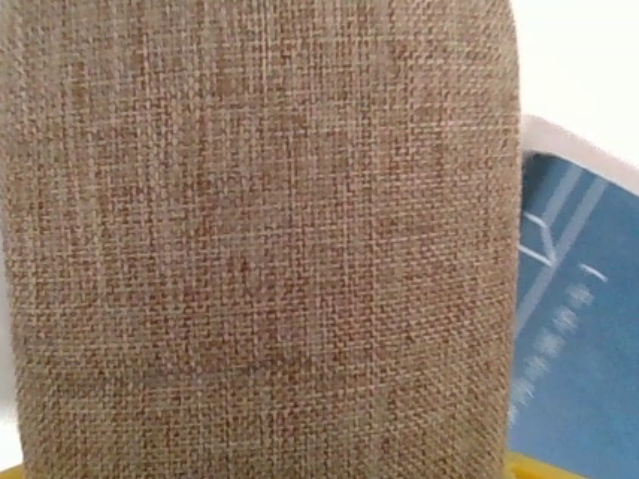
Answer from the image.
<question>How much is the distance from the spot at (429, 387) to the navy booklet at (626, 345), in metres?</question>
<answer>About 0.072 metres</answer>
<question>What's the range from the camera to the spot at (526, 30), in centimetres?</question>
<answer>About 10.9 centimetres</answer>
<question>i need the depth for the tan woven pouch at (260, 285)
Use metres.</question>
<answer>About 0.058 metres</answer>
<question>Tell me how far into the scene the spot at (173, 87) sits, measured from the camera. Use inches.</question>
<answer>About 2.2 inches</answer>
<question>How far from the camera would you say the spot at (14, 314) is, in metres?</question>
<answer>About 0.058 metres</answer>
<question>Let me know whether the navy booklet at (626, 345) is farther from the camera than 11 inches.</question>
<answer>No</answer>
